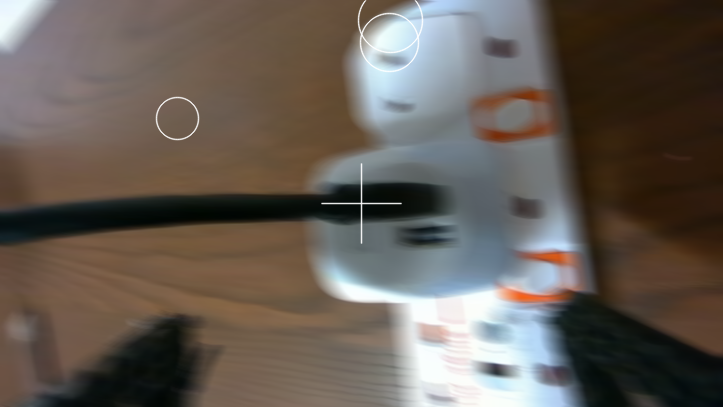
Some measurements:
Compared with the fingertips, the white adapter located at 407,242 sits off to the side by 0.015 m to the right.
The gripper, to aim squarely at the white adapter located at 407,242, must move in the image up.
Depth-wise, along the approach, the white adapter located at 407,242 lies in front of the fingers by 0.023 m.
